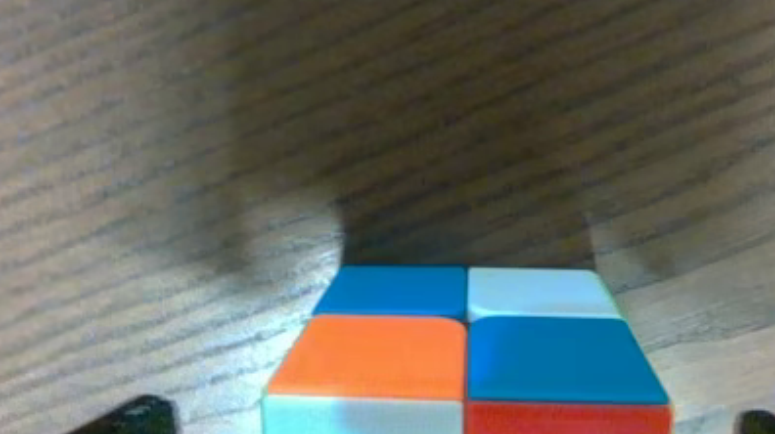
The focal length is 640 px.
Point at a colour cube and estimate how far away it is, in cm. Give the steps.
Location: (466, 401)
Endpoints: (265, 420), (670, 420)
Size in the image = 670 - 265 = 405 px
Real size ≈ 4.7 cm
Distance from the camera = focal length * real size / size in the image = 640 * 4.7 / 405 = 7.4 cm
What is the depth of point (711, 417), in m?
0.13
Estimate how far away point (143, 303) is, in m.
0.13
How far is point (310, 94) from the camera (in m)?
0.12
